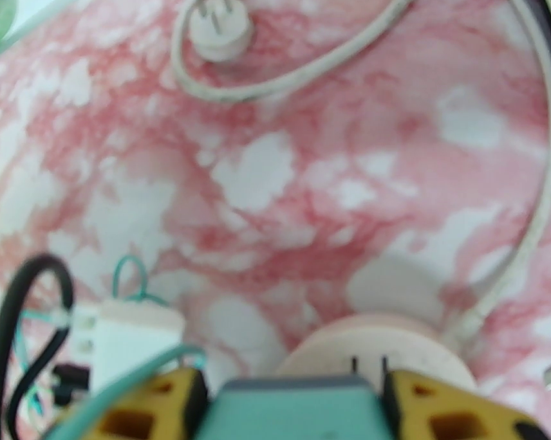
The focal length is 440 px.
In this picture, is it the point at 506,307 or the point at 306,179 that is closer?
the point at 506,307

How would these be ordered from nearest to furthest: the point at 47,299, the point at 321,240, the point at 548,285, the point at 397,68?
the point at 548,285 < the point at 397,68 < the point at 321,240 < the point at 47,299

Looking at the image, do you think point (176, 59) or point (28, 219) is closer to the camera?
point (176, 59)

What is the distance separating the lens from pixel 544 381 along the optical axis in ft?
0.538

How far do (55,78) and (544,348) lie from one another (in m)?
0.404

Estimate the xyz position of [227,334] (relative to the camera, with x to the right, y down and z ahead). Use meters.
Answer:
(-0.028, 0.068, 0.246)

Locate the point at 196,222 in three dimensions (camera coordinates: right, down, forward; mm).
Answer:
(-47, 2, 252)

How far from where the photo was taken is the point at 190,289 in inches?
10.13

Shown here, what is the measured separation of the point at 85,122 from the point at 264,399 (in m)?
0.284

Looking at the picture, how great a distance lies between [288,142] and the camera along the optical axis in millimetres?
222

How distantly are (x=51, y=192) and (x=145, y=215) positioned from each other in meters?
0.122

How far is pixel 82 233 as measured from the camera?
12.11 inches

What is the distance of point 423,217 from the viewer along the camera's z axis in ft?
0.626

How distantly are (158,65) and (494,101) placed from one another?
20.5cm

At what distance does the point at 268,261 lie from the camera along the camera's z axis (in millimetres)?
231

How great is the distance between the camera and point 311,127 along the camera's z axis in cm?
21.5

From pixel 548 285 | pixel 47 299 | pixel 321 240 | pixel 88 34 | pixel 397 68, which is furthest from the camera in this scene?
pixel 47 299

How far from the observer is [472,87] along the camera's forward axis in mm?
176

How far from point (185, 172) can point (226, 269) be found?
63mm

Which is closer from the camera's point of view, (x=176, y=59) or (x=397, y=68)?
(x=397, y=68)

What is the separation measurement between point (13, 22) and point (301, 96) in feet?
1.300

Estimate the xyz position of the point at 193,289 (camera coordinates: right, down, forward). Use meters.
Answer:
(-0.050, 0.043, 0.256)

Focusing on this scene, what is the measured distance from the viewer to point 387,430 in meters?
0.070
